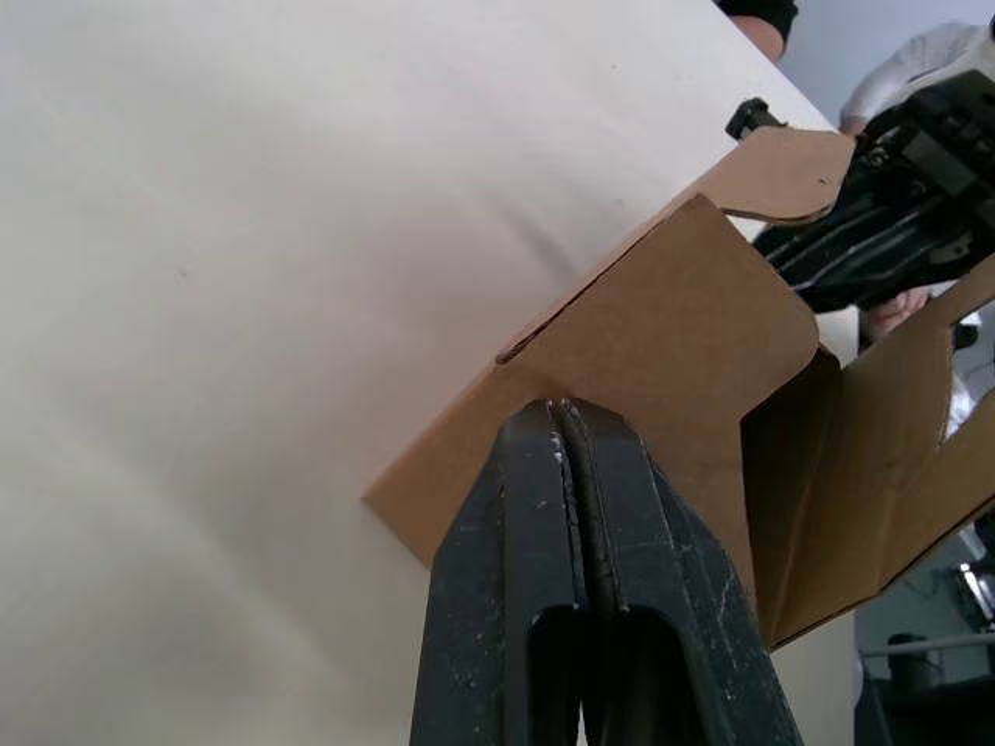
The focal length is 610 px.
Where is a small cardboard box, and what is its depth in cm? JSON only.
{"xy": [681, 358], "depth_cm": 10.7}
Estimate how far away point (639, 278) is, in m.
0.106
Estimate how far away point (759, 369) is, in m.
0.109
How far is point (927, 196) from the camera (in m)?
0.164
